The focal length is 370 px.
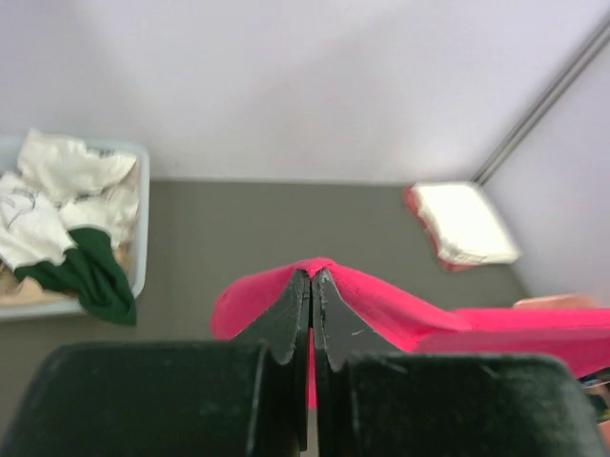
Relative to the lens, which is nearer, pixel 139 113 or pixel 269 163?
pixel 139 113

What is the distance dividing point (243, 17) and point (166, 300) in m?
0.497

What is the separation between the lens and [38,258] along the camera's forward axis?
0.513m

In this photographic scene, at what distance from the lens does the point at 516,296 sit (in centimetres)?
91.0

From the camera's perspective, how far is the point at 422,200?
3.235 ft

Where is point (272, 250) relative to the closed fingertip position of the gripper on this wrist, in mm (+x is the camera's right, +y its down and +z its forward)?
(-81, 27, 640)

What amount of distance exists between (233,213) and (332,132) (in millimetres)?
289

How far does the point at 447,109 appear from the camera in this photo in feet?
2.874

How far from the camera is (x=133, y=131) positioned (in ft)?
2.367

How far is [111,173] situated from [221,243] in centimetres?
24.1

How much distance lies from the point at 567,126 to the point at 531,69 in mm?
167

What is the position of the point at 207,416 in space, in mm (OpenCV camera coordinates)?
(-8, 15, 30)

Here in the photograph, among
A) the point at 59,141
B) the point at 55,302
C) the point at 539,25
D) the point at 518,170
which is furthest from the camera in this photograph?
the point at 518,170

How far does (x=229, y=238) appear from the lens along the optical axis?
0.778 metres

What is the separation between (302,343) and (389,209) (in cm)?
92.6

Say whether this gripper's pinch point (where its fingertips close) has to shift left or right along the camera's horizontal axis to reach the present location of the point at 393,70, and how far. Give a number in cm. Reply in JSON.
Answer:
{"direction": "right", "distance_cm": 16.8}

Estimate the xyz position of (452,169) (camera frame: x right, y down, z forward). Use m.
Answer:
(0.410, -0.171, 1.069)

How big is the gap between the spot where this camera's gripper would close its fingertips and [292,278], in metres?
0.022

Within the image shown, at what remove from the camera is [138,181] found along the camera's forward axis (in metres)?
0.683

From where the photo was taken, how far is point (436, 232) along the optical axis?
0.940 m

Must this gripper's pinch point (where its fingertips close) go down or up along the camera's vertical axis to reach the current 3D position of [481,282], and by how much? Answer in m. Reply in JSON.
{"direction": "down", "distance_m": 0.111}

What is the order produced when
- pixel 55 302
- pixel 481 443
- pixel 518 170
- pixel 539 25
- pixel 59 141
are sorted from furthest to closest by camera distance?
1. pixel 518 170
2. pixel 539 25
3. pixel 59 141
4. pixel 55 302
5. pixel 481 443

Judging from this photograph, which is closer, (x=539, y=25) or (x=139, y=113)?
(x=139, y=113)

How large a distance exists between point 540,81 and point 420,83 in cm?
32.4

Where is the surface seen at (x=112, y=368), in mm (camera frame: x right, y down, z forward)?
(-18, 13, 33)

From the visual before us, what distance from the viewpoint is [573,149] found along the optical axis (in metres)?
0.867
